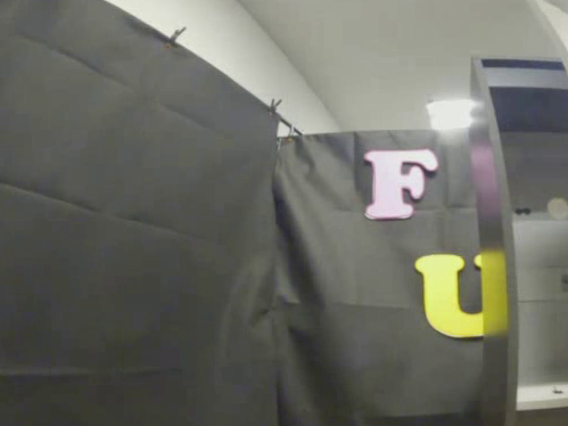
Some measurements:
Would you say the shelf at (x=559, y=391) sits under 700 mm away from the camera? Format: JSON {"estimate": true}
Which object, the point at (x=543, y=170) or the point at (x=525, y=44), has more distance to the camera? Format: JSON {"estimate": "point at (x=525, y=44)"}
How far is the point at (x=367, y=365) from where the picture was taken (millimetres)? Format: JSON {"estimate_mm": 1018}
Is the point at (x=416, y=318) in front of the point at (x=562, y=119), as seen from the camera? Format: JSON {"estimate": false}
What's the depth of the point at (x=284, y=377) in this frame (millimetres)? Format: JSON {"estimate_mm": 1072}
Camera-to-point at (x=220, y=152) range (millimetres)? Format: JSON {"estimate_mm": 1231}
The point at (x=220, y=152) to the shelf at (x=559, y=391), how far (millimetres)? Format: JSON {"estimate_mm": 1201}
